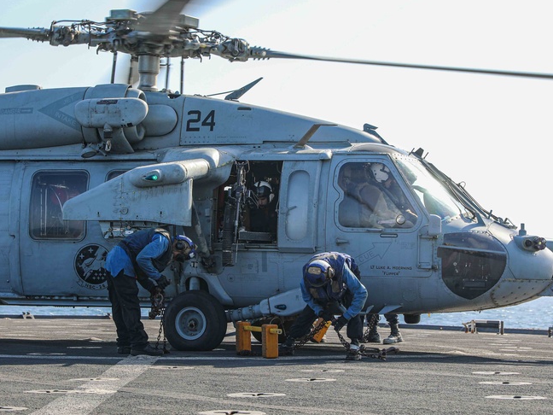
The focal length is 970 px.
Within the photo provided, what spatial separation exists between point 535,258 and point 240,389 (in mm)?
6485

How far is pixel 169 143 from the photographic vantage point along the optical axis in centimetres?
1527

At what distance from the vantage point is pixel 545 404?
804 centimetres

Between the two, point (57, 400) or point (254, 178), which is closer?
point (57, 400)

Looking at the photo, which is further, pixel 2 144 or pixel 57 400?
pixel 2 144

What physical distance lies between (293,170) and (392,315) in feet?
11.8

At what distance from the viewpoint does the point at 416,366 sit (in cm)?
1157

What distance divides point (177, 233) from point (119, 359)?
2877 mm

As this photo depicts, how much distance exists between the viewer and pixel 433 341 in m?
17.8

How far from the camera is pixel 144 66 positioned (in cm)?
1549

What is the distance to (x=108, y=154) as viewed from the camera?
50.0 ft

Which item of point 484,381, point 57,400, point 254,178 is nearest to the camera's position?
point 57,400

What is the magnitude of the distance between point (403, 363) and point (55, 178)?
255 inches

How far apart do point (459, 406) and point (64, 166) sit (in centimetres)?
921

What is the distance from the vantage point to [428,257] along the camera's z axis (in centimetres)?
1386

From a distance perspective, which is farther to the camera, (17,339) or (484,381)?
(17,339)

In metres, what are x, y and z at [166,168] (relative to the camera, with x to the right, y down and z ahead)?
(-1.51, -0.54, 13.31)

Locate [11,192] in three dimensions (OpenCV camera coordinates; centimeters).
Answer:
(-423, -24, 1531)

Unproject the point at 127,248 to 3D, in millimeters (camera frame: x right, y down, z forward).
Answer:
(-2093, 569, 13513)

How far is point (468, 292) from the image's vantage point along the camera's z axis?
1388 centimetres

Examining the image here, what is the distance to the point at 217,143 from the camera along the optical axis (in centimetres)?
1513

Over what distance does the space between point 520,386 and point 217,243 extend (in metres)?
6.22

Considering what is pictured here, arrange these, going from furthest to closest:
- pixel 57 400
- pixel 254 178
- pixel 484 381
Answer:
pixel 254 178, pixel 484 381, pixel 57 400
